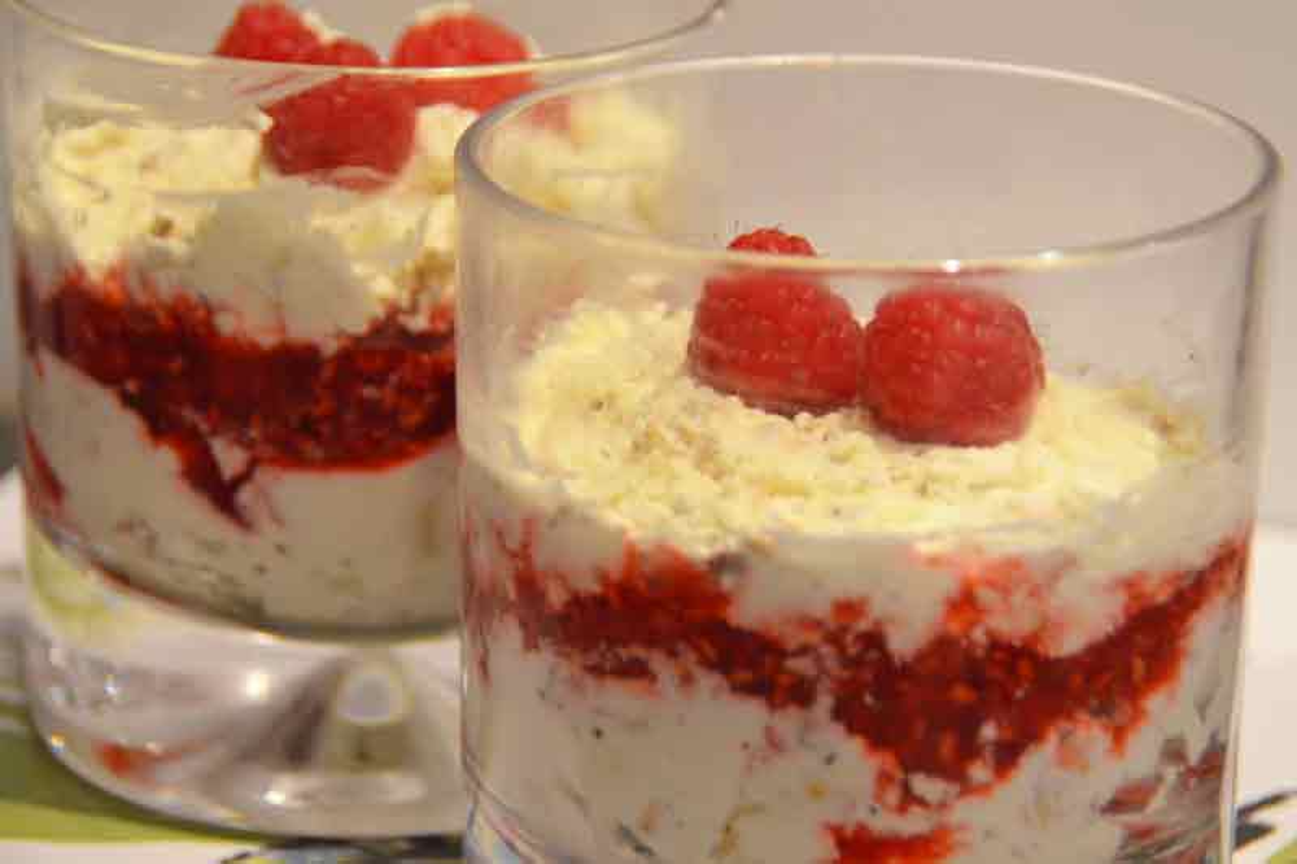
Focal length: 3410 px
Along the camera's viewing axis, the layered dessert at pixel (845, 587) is 32.9cm out.
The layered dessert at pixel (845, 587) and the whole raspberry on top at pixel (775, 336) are 2.7cm apart.
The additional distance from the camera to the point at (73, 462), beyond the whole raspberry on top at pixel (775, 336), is 8.1cm.
